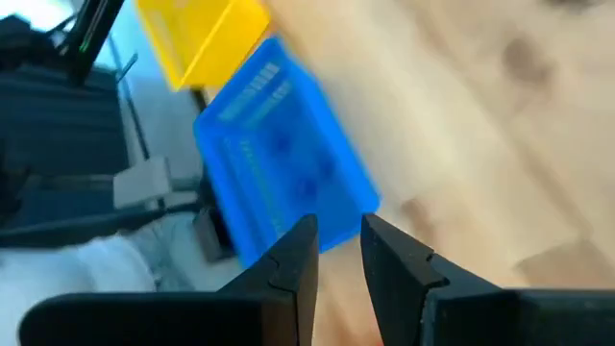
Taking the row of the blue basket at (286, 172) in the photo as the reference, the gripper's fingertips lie below it.
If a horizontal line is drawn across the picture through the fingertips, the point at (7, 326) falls below it.
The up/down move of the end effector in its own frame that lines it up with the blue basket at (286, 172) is 0.046 m down.
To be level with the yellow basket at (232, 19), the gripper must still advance 0.197 m.
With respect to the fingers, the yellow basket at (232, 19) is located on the left.
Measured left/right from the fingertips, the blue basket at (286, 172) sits 0.035 m to the left.
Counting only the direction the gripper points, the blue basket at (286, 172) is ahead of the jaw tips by 0.176 m.
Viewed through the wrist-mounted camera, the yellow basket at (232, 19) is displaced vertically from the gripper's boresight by 0.085 m up.
